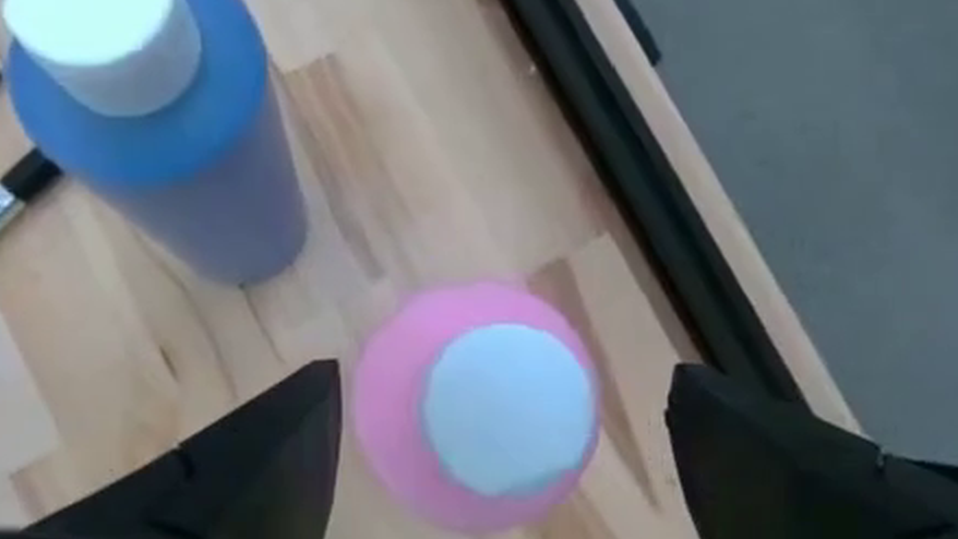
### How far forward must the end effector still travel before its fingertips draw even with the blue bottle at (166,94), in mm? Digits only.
37

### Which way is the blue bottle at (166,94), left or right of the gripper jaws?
left

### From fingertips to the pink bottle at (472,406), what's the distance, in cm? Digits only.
0.6

